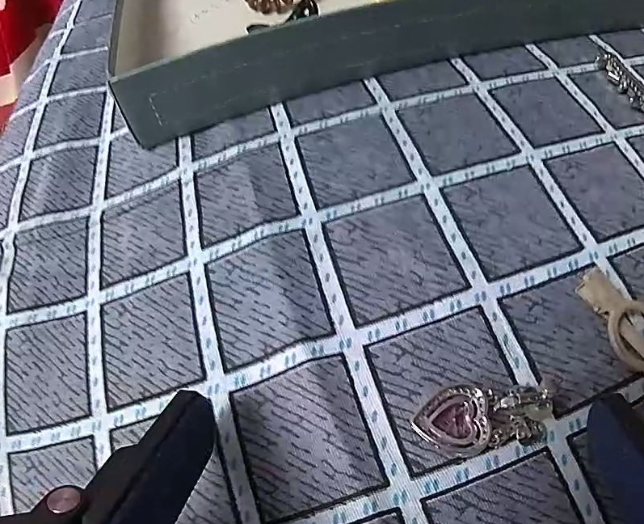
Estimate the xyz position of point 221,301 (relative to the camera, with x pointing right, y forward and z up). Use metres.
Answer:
(-0.030, 0.147, -0.012)

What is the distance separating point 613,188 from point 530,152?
3.2 centimetres

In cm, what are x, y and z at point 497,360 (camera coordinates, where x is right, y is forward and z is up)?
(4.5, 12.2, -2.6)

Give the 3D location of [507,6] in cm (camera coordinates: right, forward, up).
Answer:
(7.4, 18.0, 10.9)

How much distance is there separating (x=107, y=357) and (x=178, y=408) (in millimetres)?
50

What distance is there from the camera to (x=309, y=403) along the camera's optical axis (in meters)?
0.124

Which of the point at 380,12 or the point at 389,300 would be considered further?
the point at 380,12

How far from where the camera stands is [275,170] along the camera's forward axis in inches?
6.80

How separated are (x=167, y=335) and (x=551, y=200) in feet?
0.419

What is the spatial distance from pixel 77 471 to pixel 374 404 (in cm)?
8.8

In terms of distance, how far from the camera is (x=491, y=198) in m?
0.152

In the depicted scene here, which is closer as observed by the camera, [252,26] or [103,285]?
[103,285]

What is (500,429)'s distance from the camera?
111 mm

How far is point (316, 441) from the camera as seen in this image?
11.9 cm

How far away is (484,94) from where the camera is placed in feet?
0.598

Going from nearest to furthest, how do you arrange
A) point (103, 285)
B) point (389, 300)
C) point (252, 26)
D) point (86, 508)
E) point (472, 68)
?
point (86, 508) → point (389, 300) → point (103, 285) → point (472, 68) → point (252, 26)

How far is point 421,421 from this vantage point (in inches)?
4.60

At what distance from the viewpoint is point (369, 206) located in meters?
0.157

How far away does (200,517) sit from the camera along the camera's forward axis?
0.371 feet

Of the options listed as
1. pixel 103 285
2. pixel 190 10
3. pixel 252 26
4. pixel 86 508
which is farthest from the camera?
pixel 190 10

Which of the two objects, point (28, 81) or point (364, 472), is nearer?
point (364, 472)

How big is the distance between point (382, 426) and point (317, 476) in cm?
2.0

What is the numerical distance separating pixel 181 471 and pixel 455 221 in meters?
0.105
